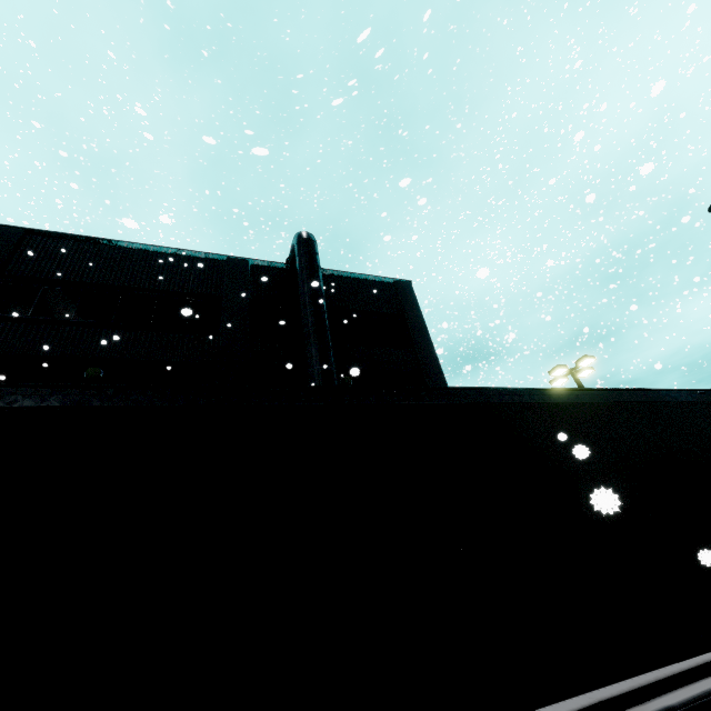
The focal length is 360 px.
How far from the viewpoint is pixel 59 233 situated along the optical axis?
13422 mm

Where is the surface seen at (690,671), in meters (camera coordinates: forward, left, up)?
(6.17, -5.82, -5.49)

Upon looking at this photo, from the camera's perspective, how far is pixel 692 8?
7.02 m

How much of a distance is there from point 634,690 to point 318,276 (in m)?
13.2

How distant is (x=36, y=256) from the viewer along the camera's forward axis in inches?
504

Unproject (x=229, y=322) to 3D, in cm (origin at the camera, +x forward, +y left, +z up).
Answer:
(1331, 472, 123)

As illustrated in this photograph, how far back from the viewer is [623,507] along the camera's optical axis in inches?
159

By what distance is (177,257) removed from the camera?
48.5 feet

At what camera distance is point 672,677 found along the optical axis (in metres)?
6.03

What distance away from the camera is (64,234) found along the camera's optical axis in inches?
531

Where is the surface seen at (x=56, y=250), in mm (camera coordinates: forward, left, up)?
(13195, 11113, 3897)

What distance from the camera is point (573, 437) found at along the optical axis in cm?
447

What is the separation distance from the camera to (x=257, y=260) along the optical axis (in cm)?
1578

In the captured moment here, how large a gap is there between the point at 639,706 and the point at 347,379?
1025 cm
